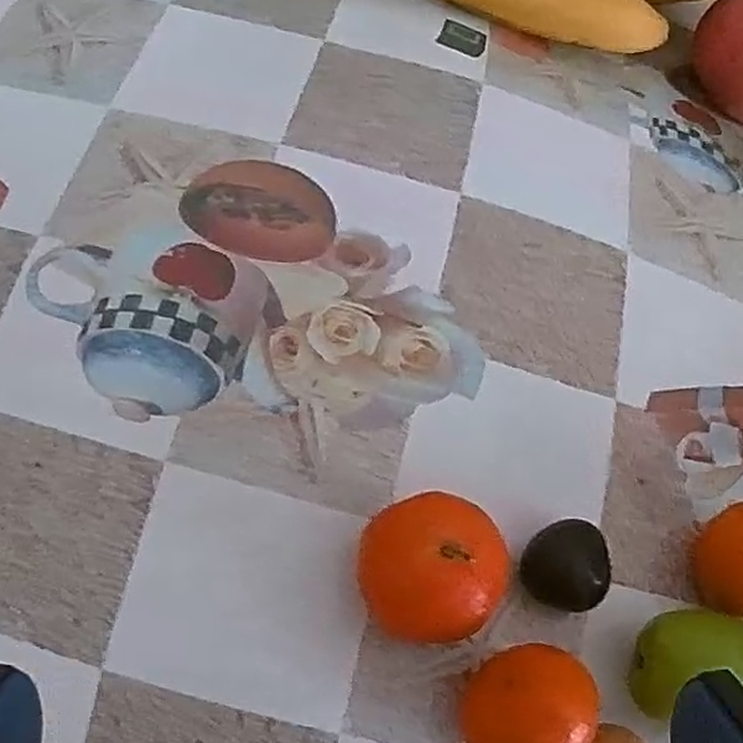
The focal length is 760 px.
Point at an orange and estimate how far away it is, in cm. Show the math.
Position in the image: (430, 550)
Opposite edges: (363, 594), (505, 543)
Size in pixels = √((505 − 363)² + (594 − 543)²) = 151 px
True size ≈ 3.9 cm
Depth = focal length × true size / size in pixels = 760 × 3.9 / 151 = 19.6 cm
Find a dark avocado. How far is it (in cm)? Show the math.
Position in the image: (567, 567)
Opposite edges: (565, 520), (565, 611)
Size in pixels = 611 − 520 = 91 px
True size ≈ 2.6 cm
Depth = focal length × true size / size in pixels = 760 × 2.6 / 91 = 21.7 cm
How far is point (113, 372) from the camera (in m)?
0.225
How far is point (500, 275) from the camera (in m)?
0.257
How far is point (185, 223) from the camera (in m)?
0.245
